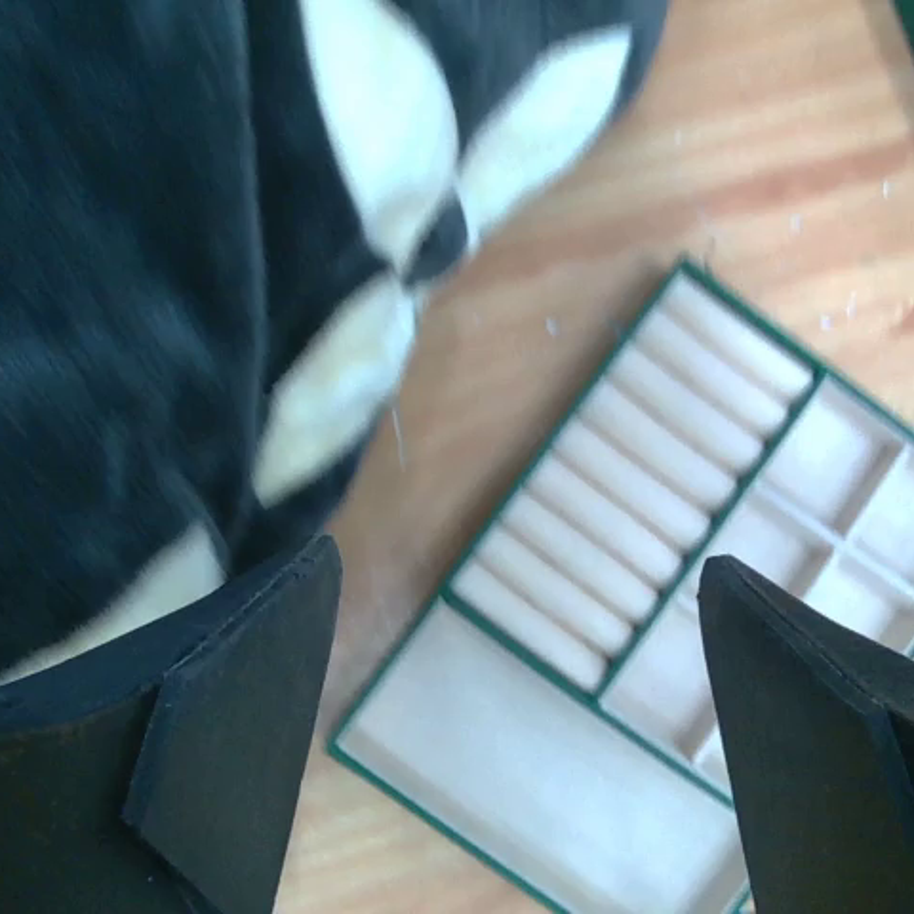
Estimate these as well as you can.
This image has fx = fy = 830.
How far ahead of your fingertips is the fluffy black blanket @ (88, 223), counting only the way the gripper faces? A rough figure will do. Use a full sentence.
The fingertips would draw even with the fluffy black blanket after a forward move of 4 centimeters.
Gripper pointing at the fluffy black blanket with under 4 centimeters of offset from its axis?
no
How far past the fingertips, in the pointing direction, is the box @ (532, 728)? A rough figure will do. Use a full sentence.
The gripper's remaining advance to be level with the box @ (532, 728) is 4 centimeters.
